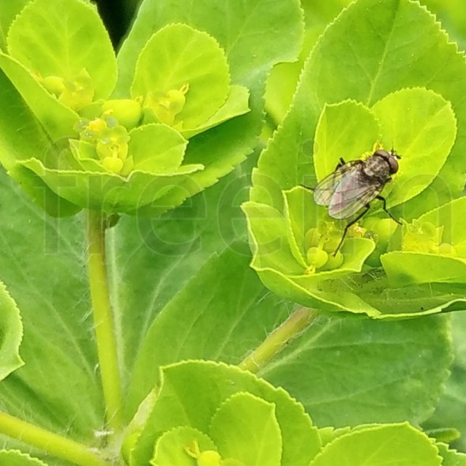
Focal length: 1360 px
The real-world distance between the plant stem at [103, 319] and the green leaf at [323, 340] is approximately 1.7 centimeters.
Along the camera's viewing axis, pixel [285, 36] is 9.4 centimeters out.
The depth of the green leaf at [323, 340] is 10.1 centimeters.
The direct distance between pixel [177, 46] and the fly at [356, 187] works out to 1.6 centimeters.
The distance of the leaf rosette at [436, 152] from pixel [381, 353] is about 1.9 centimeters.
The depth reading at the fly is 8.9 centimeters.
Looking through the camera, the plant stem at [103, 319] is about 9.4 centimeters away.
